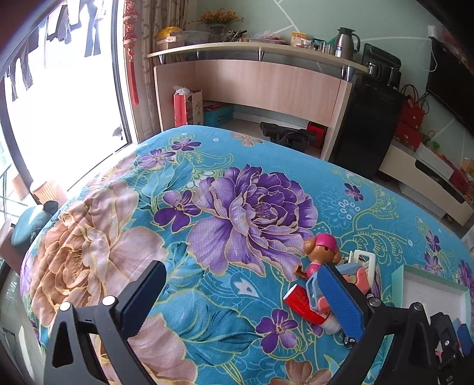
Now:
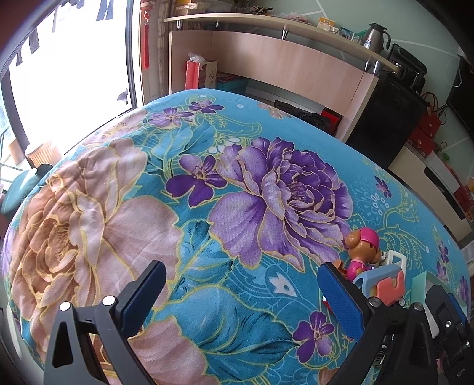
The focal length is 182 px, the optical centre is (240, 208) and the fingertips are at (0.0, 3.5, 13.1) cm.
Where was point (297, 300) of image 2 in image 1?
[259, 299]
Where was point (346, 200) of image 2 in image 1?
[310, 211]
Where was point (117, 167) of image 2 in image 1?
[116, 205]
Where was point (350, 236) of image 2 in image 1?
[306, 243]
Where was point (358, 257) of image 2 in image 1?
[316, 260]
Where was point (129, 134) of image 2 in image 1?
[123, 176]
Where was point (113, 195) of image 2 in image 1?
[115, 227]
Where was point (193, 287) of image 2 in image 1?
[175, 291]
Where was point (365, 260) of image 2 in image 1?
[323, 262]
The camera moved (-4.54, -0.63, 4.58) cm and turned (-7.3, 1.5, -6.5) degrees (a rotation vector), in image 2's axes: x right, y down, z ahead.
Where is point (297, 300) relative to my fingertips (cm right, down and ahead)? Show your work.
Same point in image 1: (259, 299)
Lens distortion: too large to triangulate
Depth by eye ≈ 14.2 cm
Right of the camera ≈ 5.1 cm
Down from the camera ≈ 8.1 cm
From the fingertips = (right, down, depth) − fingertips = (5.1, 8.1, 14.2) − (0.0, 3.5, 13.1) = (5.1, 4.6, 1.1) cm
Would closing now pinch that exact spot? no
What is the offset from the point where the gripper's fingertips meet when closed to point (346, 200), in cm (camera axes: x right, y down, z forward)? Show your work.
Same point in image 1: (310, 211)
Lens distortion: too large to triangulate
Depth by eye ≈ 22.4 cm
Right of the camera ≈ 14.8 cm
Down from the camera ≈ -1.2 cm
From the fingertips = (right, down, depth) − fingertips = (14.8, -1.2, 22.4) − (0.0, 3.5, 13.1) = (14.8, -4.7, 9.3) cm
Would closing now pinch that exact spot? no
